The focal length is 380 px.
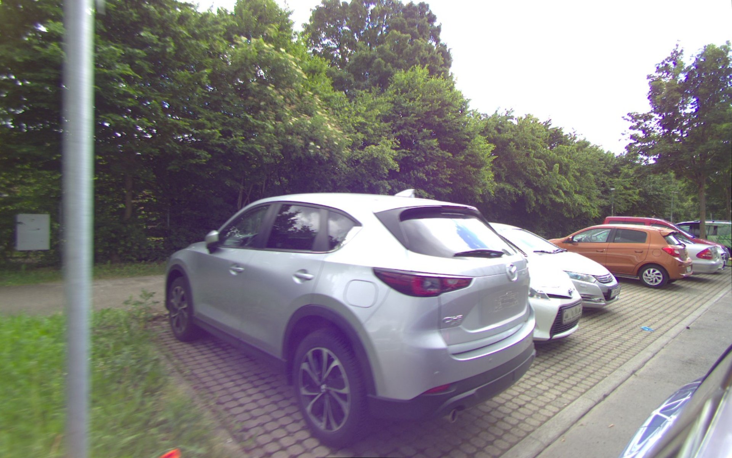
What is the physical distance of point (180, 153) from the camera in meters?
8.57

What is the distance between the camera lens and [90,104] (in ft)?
5.01

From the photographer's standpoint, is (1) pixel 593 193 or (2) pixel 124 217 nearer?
(2) pixel 124 217

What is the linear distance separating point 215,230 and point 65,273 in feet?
21.4

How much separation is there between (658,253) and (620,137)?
38.6 feet

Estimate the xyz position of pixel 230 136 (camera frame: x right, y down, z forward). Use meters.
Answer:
(-3.36, -2.18, 9.76)

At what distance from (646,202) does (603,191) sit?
470 cm

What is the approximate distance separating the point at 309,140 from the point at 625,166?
3152 centimetres

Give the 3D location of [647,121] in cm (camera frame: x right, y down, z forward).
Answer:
(1346, -466, 1776)

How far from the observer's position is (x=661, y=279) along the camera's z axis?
30.0ft

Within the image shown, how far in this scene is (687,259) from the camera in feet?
29.3

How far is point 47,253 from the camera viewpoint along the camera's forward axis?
9.42 meters

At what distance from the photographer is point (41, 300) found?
5.75 meters

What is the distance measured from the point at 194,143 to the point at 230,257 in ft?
20.7

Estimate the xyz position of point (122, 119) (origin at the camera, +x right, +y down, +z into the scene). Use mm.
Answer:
(-4645, -1974, 7364)

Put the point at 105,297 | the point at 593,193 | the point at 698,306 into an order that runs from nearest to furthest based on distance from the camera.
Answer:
the point at 105,297 → the point at 698,306 → the point at 593,193

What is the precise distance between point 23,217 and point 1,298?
4359mm

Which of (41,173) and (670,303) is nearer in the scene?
(670,303)

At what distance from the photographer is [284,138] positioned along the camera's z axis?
9.86 m

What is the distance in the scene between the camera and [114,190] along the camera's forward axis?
34.4 feet

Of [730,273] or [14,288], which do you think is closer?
[14,288]

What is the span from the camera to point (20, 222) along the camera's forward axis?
893 centimetres

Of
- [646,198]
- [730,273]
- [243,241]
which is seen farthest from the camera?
[646,198]
